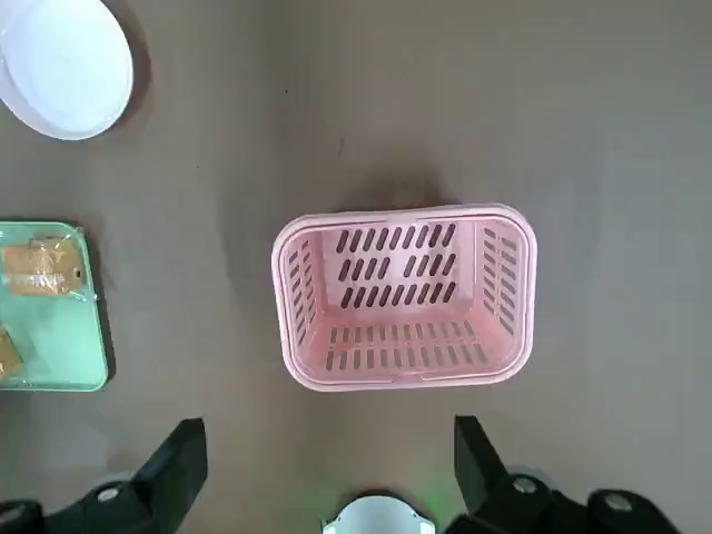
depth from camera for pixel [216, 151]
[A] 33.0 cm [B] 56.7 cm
[B]
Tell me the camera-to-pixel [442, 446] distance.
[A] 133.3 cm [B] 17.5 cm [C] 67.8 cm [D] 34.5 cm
[C]
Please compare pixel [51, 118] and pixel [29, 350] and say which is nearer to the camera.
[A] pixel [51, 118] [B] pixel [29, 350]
[A]
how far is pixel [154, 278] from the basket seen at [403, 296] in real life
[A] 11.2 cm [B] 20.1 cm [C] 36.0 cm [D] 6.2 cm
[C]
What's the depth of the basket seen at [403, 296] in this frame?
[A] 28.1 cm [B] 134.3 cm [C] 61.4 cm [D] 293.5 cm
[C]
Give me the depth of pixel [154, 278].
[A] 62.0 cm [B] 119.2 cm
[A]
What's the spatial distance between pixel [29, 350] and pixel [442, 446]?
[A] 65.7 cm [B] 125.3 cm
[A]
